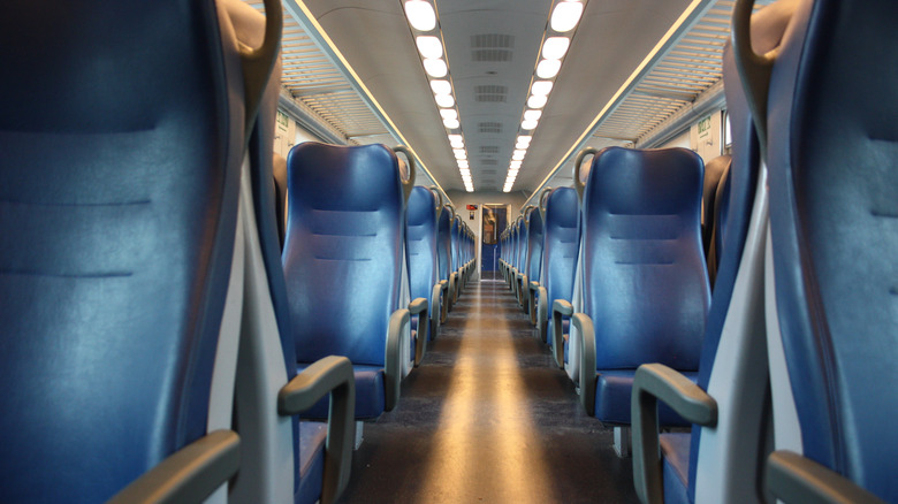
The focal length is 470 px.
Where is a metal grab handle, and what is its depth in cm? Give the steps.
Location: (411, 169)
Opposite edges: (403, 145), (408, 199)
Span in pixels = √((408 − 403)² + (199 − 145)²) = 54 px
True span ≈ 20.3 cm
Depth = focal length × true span ÷ span in pixels = 470 × 20.3 ÷ 54 = 176.7 cm
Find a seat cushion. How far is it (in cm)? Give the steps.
Location: (621, 396)
Opposite edges: (595, 391), (690, 424)
Span in pixels = √((690 − 595)² + (424 − 391)²) = 101 px
True span ≈ 31.2 cm
Depth = focal length × true span ÷ span in pixels = 470 × 31.2 ÷ 101 = 145.2 cm
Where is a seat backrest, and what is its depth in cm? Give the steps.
Location: (730, 265)
Opposite edges: (716, 496), (765, 9)
Span in pixels = √((765 − 716)² + (496 − 9)²) = 489 px
True span ≈ 85.3 cm
Depth = focal length × true span ÷ span in pixels = 470 × 85.3 ÷ 489 = 82.0 cm
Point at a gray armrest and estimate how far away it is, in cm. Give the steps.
Location: (395, 356)
Opposite edges: (388, 410), (401, 308)
Span in pixels = √((401 − 388)² + (410 − 308)²) = 103 px
True span ≈ 33.2 cm
Depth = focal length × true span ÷ span in pixels = 470 × 33.2 ÷ 103 = 151.5 cm
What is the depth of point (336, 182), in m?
1.628
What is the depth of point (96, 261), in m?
0.672
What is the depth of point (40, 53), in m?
0.629
